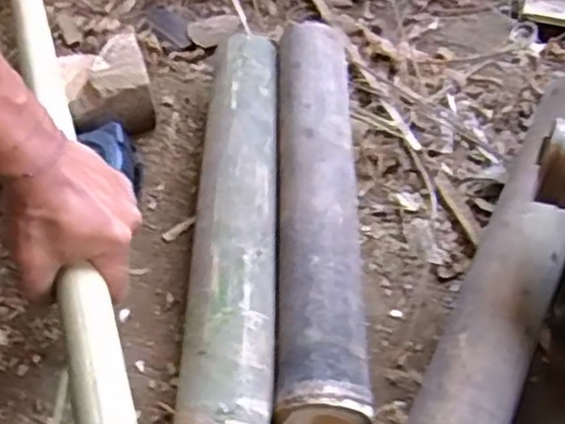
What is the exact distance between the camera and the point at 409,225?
22.56 inches

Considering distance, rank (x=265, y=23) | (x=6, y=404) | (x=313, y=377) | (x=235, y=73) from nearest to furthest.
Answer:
(x=313, y=377), (x=6, y=404), (x=235, y=73), (x=265, y=23)

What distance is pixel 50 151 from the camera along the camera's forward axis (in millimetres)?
470

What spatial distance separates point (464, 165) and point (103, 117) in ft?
0.97

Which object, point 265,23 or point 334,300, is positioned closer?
point 334,300

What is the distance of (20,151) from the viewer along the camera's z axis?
45.1cm

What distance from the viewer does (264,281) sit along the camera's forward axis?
49.6 centimetres

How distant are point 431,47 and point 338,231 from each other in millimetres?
253

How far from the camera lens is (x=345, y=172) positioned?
1.799 ft

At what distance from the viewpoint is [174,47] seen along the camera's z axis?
702 millimetres

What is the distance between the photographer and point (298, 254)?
0.50 meters

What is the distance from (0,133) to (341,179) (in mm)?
235

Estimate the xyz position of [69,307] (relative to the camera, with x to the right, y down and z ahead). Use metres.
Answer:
(-0.131, 0.059, 0.457)

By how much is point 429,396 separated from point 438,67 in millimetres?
326

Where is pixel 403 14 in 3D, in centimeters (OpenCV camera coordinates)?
(11.5, -18.7, 71.0)

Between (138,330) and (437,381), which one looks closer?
(437,381)

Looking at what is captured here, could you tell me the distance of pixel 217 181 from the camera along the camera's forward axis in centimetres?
53.7

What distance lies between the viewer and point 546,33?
66.0 centimetres

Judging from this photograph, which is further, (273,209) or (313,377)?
(273,209)

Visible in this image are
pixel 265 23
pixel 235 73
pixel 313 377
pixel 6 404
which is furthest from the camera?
pixel 265 23

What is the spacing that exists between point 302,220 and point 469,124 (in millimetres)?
191

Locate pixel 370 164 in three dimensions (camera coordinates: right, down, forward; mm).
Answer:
(73, -39, 615)

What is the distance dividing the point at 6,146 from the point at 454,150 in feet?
1.13
